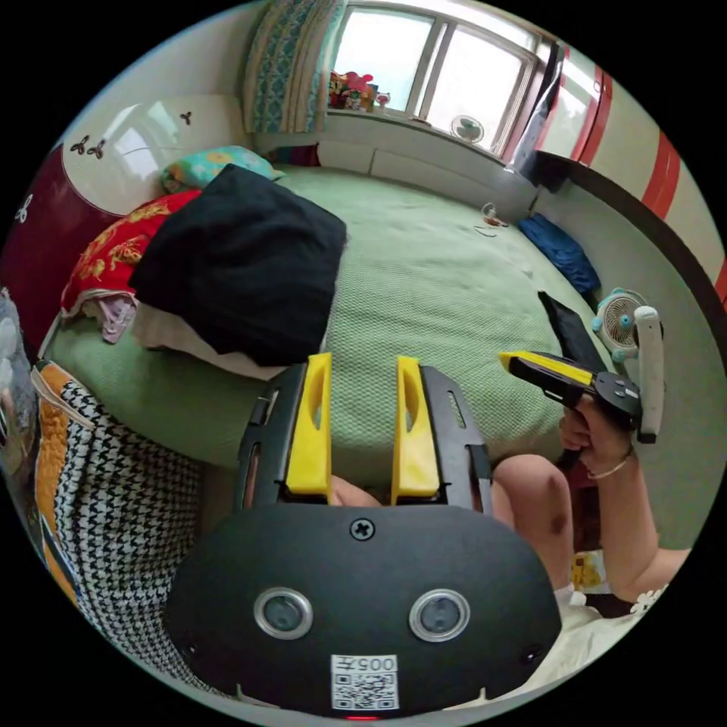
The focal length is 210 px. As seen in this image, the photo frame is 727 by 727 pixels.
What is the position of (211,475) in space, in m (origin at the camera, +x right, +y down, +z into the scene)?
(-0.484, 0.340, 0.516)

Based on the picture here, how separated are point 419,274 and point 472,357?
0.225 meters

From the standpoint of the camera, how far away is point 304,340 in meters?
0.254

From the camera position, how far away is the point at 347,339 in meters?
0.326

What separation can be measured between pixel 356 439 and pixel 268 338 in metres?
0.163

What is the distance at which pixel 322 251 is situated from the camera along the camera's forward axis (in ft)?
0.990

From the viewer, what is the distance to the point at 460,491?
6.0cm

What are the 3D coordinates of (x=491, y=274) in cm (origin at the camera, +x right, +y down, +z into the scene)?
(37.7, -27.8, 53.0)

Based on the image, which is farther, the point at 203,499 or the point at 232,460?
the point at 203,499

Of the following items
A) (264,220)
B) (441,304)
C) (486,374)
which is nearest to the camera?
(264,220)

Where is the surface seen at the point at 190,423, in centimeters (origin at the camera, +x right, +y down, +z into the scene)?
(-24.0, 7.6, 22.8)

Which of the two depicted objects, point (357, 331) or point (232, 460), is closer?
point (232, 460)

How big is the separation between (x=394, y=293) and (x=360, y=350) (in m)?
0.151

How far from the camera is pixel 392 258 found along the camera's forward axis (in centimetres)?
45.3

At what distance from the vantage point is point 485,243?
27.58 inches

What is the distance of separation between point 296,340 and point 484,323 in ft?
1.217

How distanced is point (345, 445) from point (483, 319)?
375 millimetres

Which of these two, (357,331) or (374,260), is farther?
(374,260)

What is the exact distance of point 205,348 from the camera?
22.1cm

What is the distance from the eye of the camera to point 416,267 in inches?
17.89

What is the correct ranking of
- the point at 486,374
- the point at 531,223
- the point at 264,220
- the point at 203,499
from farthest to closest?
the point at 531,223
the point at 203,499
the point at 486,374
the point at 264,220

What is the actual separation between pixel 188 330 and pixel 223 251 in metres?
0.108

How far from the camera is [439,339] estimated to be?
35.8 centimetres
